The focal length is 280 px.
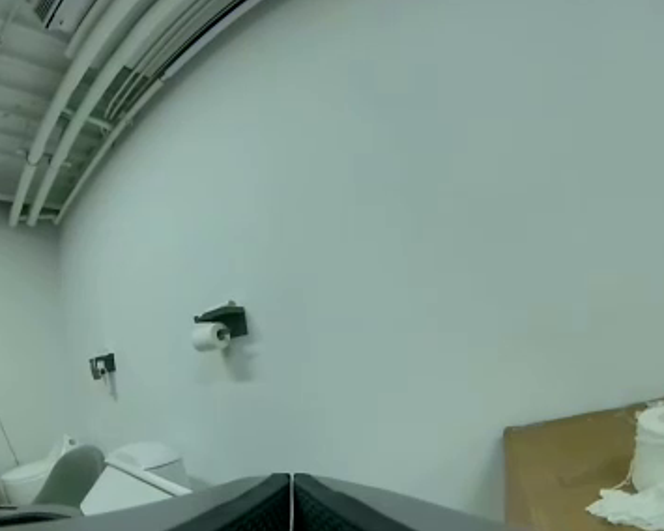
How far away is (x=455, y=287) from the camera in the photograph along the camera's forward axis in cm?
67.2

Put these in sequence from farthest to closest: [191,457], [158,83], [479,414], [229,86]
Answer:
[158,83] > [229,86] > [191,457] > [479,414]

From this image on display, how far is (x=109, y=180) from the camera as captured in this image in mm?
1588

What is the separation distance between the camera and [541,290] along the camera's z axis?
59.0 centimetres

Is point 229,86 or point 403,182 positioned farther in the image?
point 229,86

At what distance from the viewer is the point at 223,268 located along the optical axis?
99.1 centimetres

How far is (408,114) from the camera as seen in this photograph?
0.795 metres

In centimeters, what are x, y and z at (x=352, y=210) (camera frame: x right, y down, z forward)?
(5.9, -15.7, 81.7)

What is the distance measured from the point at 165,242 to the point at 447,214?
114.3 centimetres

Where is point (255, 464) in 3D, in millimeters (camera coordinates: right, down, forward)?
(-260, 698, 804)

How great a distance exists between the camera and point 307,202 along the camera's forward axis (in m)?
0.883

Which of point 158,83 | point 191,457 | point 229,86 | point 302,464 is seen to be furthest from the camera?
point 158,83

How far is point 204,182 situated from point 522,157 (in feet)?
3.573

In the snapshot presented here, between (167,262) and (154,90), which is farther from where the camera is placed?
(154,90)

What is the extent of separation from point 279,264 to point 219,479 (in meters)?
0.901

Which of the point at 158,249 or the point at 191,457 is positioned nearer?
the point at 191,457

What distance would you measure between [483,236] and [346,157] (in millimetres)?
441

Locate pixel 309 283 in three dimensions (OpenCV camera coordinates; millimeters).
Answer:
(-66, 51, 835)

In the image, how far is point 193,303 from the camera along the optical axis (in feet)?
3.403

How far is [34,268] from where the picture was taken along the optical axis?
173.5 centimetres

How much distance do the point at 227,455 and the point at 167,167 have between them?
1355 millimetres

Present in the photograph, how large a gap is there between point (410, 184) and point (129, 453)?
50.82 inches

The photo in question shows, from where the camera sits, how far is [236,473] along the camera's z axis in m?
0.832
